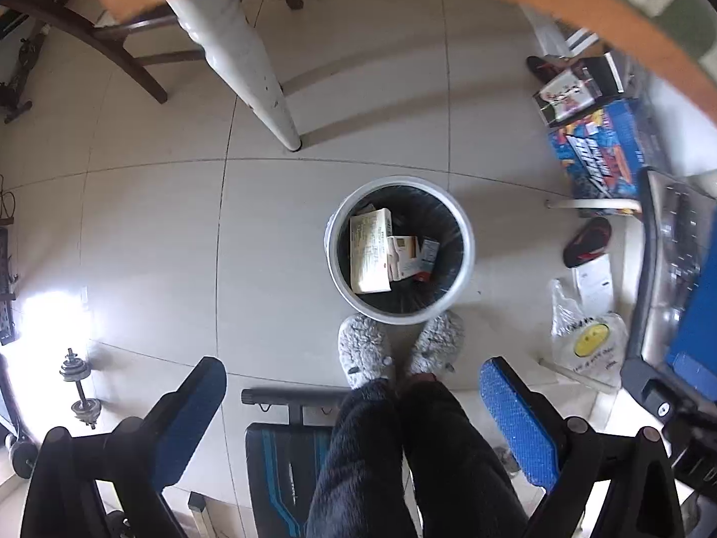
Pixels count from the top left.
Set the gripper width for the white round trash bin: how wide is it? Answer: 9.9 inches
In terms of depth, which comes first from the camera: the smiley plastic bag or the white round trash bin? Answer: the white round trash bin
Calculate the distance from the smiley plastic bag seen at (588,346) to the white round trash bin seen at (423,209). Answer: 26.3 inches
